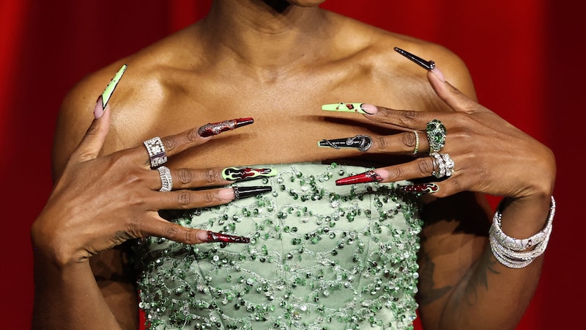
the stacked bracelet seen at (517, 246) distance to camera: 1.566 meters
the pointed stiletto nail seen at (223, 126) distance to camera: 1.489 meters
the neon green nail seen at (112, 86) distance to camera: 1.493 meters
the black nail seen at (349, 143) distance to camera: 1.479 meters
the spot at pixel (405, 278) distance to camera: 1.625 meters
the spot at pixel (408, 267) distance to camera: 1.624 meters
